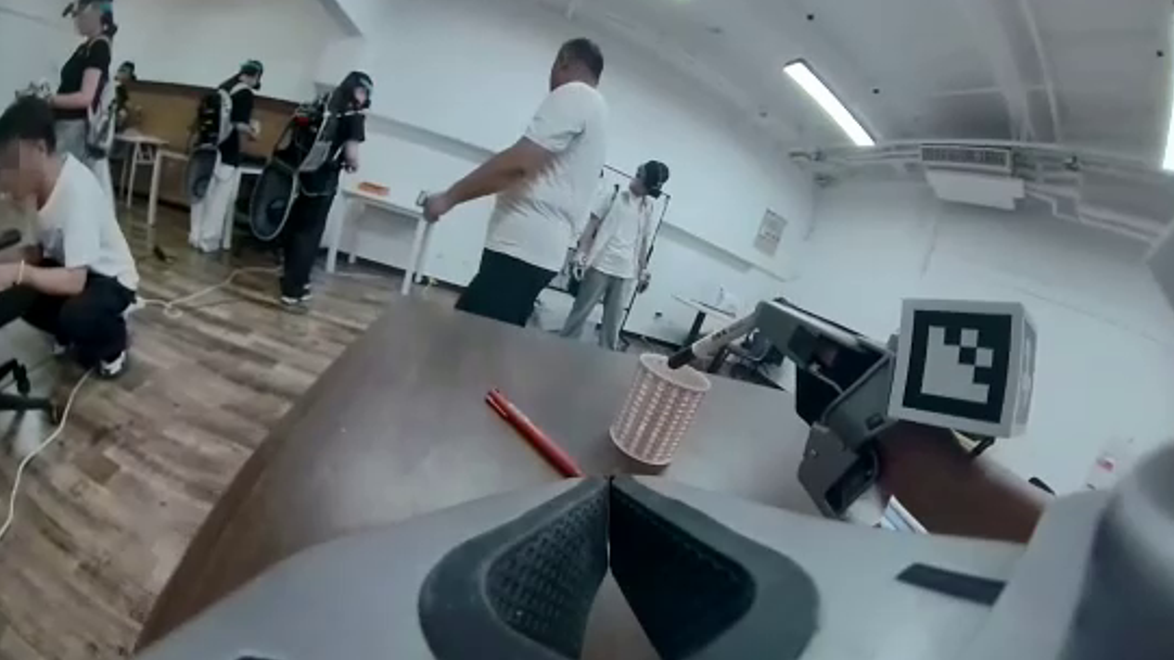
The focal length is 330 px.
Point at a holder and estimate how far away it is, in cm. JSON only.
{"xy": [660, 415], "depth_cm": 32.6}
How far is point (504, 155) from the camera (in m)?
0.873
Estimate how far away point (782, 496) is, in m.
0.348
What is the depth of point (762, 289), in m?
4.344
